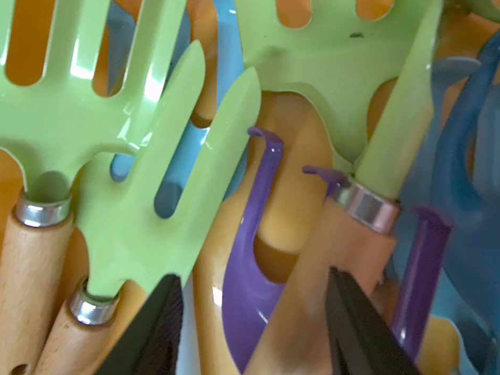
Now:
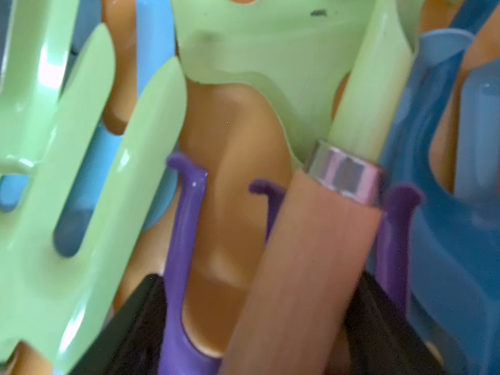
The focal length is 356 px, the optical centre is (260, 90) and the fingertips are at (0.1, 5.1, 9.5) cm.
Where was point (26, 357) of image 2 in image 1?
[127, 296]
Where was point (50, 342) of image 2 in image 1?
[148, 282]
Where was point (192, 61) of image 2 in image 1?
[261, 72]
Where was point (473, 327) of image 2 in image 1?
[487, 300]
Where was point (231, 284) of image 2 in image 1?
[287, 247]
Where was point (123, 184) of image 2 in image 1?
[207, 169]
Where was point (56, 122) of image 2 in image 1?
[157, 118]
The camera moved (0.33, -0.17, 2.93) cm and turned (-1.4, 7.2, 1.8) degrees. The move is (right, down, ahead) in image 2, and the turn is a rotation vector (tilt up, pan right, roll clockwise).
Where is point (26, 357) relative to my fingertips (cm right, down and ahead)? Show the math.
Match in image 1: (127, 296)
Lens distortion: small
Corrected for the turn = (127, 296) rotated by (1.4, -7.2, -1.8) degrees = (82, 301)
Shift in x = 82 - 26 = 56 px
Pixels from centre = 82 - 260 = -178 px
Depth = (focal length × move right - pixels from centre × move ahead) / shift = (356 × 0.33 - (-178) × 2.93) / 56 = (117.48 - (-521.54)) / 56 = 639.02 / 56 = 11.4 cm
Right of the camera ≈ -7.5 cm
Down from the camera ≈ 8.0 cm
From the fingertips = (right, down, depth) - fingertips = (-7.5, 8.0, 11.4) - (0.1, 5.1, 9.5) = (-7.6, 2.9, 1.9) cm
Would closing now pinch that exact spot? no
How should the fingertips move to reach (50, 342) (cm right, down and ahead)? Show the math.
Match in image 1: (148, 282)
Lens distortion: small
Corrected for the turn = (148, 282) rotated by (1.4, -7.2, -1.8) degrees = (105, 284)
Shift in y = 284 - 342 = -58 px
Pixels from centre = 284 - 90 = 194 px
Depth = (focal length × move down - pixels from centre × move ahead) / shift = (356 × (-0.17) - 194 × 2.93) / (-58) = (-60.52 - 568.42) / (-58) = -628.94 / (-58) = 10.8 cm
Right of the camera ≈ -6.4 cm
Down from the camera ≈ 7.1 cm
From the fingertips = (right, down, depth) - fingertips = (-6.4, 7.1, 10.8) - (0.1, 5.1, 9.5) = (-6.5, 2.0, 1.3) cm
Would closing now pinch that exact spot? no
